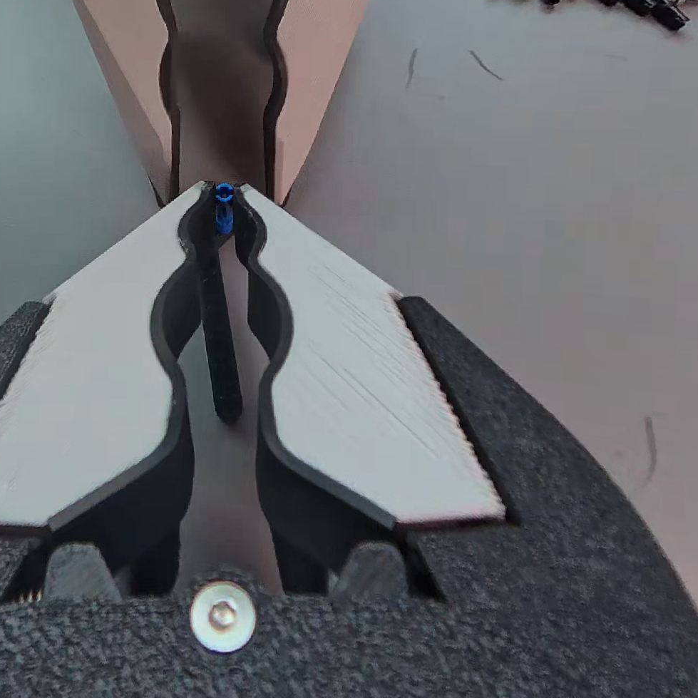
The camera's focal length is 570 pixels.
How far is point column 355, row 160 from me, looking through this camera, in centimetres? Somewhere near 18.0 cm.
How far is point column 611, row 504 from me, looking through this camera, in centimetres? Somewhere near 7.7 cm.
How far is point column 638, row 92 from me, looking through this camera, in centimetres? Somewhere near 20.1 cm.
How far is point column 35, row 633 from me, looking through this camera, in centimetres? Somewhere near 5.1 cm.
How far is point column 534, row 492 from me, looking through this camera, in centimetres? Somewhere near 7.6 cm.
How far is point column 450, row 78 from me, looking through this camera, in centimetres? Somewhere near 19.1 cm.
